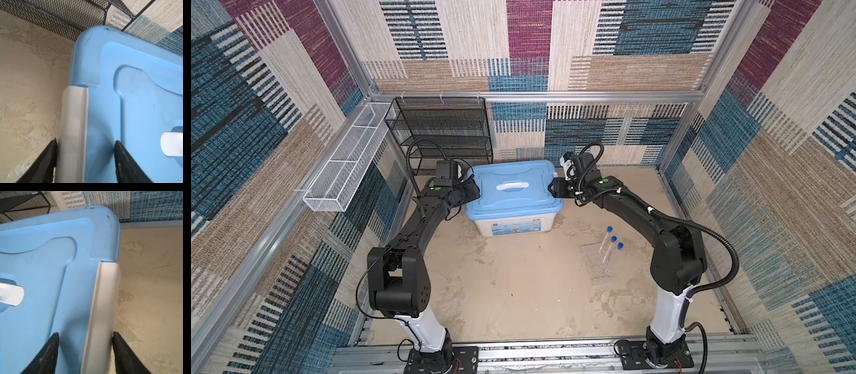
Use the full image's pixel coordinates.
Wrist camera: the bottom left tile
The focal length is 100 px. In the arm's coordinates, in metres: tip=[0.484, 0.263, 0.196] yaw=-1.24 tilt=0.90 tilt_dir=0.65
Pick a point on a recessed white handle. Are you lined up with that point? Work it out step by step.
Recessed white handle: pixel (0, 292)
Spot straight below the gripper: (84, 340)
Error right in the picture ≈ -0.129 m
Error up in the picture ≈ 0.054 m
Picture right, in the arm's axes = (cos(yaw), sin(yaw)) = (cos(-1.24), sin(-1.24)) = (0.325, -0.946)
Picture up, in the arm's axes = (-sin(yaw), cos(yaw)) = (0.946, 0.325)
Move = error right * picture right + error up * picture up = -0.129 * (0.325, -0.946) + 0.054 * (0.946, 0.325) = (0.009, 0.140) m
Target = tip + move = (0.484, 0.263) + (0.009, 0.140) = (0.493, 0.403) m
Length of the move = sqrt(0.009^2 + 0.140^2) = 0.140 m
Lined up (within 0.02 m)? 0.140 >= 0.02, so no
